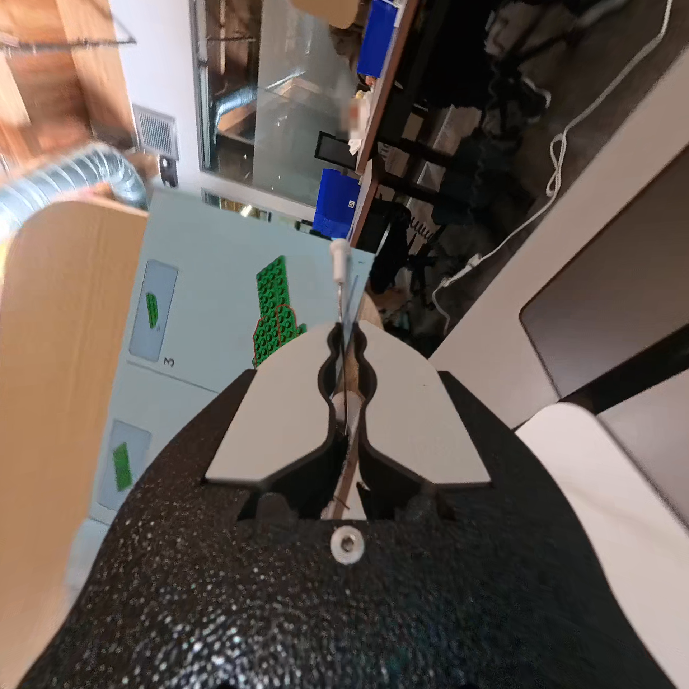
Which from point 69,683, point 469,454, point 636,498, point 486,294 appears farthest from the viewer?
point 486,294

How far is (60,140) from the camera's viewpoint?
2.688m

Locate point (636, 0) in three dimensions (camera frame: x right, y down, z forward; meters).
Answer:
(1.089, -1.285, 1.080)

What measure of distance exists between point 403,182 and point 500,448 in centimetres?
176.4

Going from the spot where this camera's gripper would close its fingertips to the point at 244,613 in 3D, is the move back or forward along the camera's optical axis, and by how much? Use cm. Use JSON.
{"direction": "back", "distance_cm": 10.2}

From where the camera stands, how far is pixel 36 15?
2240 mm

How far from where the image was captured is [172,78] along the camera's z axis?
8.946ft

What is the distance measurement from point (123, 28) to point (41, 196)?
6.379ft

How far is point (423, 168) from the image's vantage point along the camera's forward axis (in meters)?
3.241

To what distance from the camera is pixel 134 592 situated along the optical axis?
1.76 inches

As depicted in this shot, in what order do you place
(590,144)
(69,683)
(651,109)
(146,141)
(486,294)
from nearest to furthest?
1. (69,683)
2. (651,109)
3. (486,294)
4. (590,144)
5. (146,141)

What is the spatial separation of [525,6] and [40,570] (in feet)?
9.684

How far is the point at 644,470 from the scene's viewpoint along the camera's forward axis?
0.506 feet

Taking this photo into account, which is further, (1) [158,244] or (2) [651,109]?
(2) [651,109]

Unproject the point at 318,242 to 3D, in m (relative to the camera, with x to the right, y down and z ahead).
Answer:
(-0.013, -0.051, 0.144)

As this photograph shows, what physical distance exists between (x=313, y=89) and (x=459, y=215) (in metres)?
2.216

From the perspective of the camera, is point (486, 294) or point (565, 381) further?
point (486, 294)

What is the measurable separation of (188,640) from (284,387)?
56 millimetres

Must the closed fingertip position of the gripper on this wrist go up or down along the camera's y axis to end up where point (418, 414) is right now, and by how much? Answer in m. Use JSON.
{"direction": "down", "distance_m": 0.029}

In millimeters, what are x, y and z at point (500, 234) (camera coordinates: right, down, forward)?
(823, -582, 1530)

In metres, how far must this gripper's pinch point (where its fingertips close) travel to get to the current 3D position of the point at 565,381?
0.176

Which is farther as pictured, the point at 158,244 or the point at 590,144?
the point at 590,144

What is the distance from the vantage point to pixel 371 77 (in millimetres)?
1251

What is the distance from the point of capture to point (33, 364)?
175 millimetres

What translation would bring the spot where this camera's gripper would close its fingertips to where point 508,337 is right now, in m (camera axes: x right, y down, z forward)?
(0.157, 0.003, 0.133)

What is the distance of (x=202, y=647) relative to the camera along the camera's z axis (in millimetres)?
39
